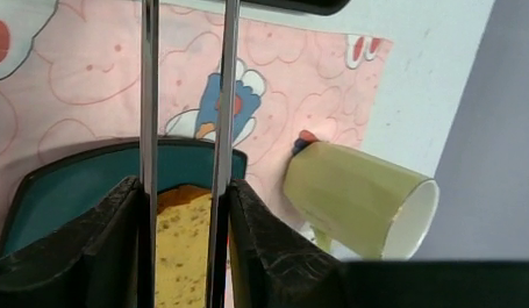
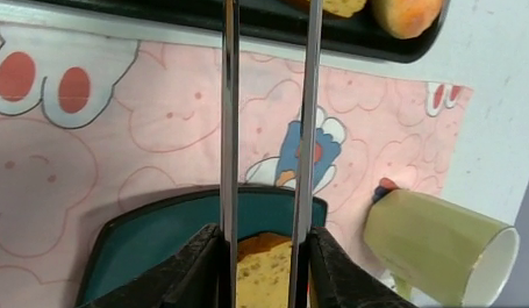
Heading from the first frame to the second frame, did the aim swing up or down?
up
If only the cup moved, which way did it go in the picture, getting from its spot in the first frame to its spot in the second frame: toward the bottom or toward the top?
toward the bottom
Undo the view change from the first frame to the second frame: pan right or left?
right
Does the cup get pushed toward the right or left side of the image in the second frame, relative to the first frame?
right
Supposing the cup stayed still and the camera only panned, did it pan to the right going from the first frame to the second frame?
no
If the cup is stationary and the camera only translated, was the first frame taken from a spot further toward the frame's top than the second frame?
no
